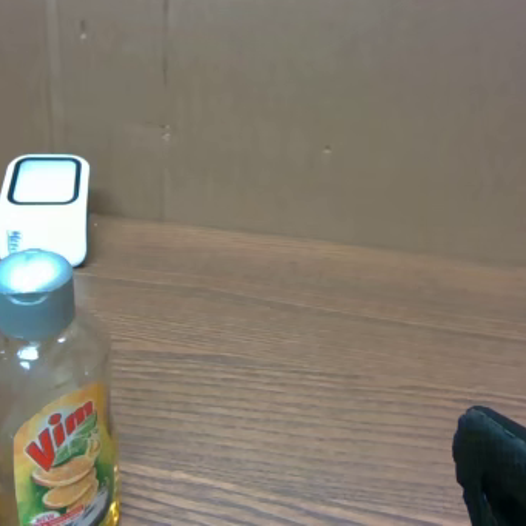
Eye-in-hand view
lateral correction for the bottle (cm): left by 7.1
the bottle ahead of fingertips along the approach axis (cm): 8.3
